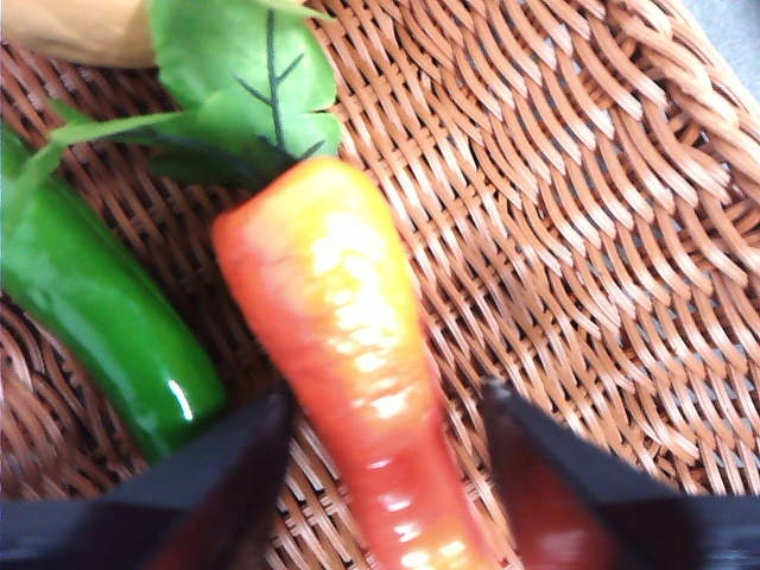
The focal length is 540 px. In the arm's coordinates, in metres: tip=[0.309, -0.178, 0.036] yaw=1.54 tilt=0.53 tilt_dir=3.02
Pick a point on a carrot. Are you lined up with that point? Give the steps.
Carrot: at (350, 344)
Where the gripper would land: (388, 394)
Offset right in the image ~ -0.009 m
Offset up in the image ~ 0.012 m
Image right, in the arm's axes = (cos(yaw), sin(yaw)) = (cos(1.54), sin(1.54)) = (0.031, 1.000)
Image up, in the arm's axes = (-sin(yaw), cos(yaw)) = (-1.000, 0.031)
Move = offset right * image right + offset up * image up = -0.009 * (0.031, 1.000) + 0.012 * (-1.000, 0.031) = (-0.012, -0.009) m
New position = tip + move = (0.309, -0.178) + (-0.012, -0.009) = (0.297, -0.187) m
Distance to move = sqrt((-0.012)**2 + (-0.009)**2) = 0.015 m
Lined up (within 0.02 m)? 0.015 < 0.02, so yes
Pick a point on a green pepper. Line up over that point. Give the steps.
Green pepper: at (108, 322)
Where the gripper would land: (388, 394)
Offset right in the image ~ -0.062 m
Offset up in the image ~ 0.017 m
Image right, in the arm's axes = (cos(yaw), sin(yaw)) = (cos(1.54), sin(1.54)) = (0.031, 1.000)
Image up, in the arm's axes = (-sin(yaw), cos(yaw)) = (-1.000, 0.031)
Move = offset right * image right + offset up * image up = -0.062 * (0.031, 1.000) + 0.017 * (-1.000, 0.031) = (-0.019, -0.061) m
New position = tip + move = (0.309, -0.178) + (-0.019, -0.061) = (0.290, -0.239) m
Distance to move = sqrt((-0.019)**2 + (-0.061)**2) = 0.064 m
Lined up before the move (within 0.02 m)? 0.064 >= 0.02, so no
